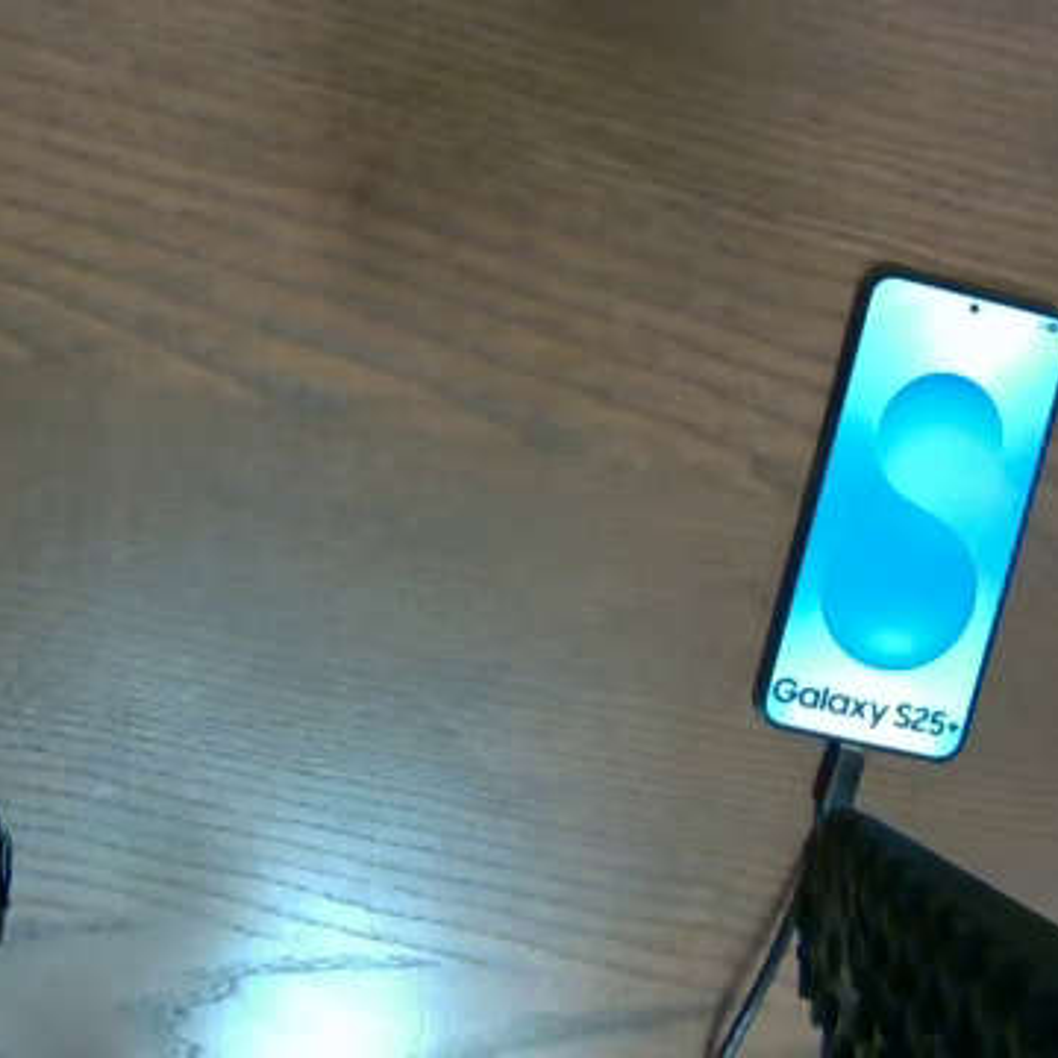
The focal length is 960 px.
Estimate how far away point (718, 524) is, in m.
0.325
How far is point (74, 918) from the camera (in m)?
0.323
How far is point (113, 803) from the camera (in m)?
0.320
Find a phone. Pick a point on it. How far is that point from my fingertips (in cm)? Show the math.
Where the fingertips would meet: pixel (391, 868), depth ~ 9.5 cm
Phone: pixel (959, 351), depth ~ 31.6 cm
Ahead = object depth - fingertip depth = 31.6 - 9.5 = 22.1 cm
Right of the fingertips ~ 18.7 cm
Down from the fingertips ~ -9.3 cm
Straight-line distance = sqrt(ahead**2 + right**2 + down**2) = sqrt(22.1**2 + 18.7**2 + (-9.3)**2) = 30.4 cm
